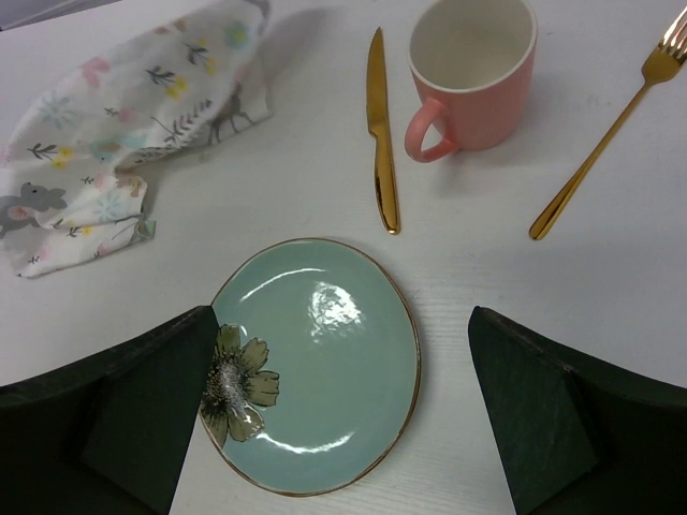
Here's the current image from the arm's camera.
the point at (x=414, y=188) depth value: 36.4 cm
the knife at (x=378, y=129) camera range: 38.8 cm
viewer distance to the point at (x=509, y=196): 33.4 cm
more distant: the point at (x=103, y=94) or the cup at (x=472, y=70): The point at (x=103, y=94)
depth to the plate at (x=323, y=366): 34.8 cm
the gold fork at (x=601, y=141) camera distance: 31.9 cm
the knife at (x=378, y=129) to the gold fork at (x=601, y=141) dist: 18.0 cm
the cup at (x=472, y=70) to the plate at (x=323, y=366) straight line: 26.0 cm
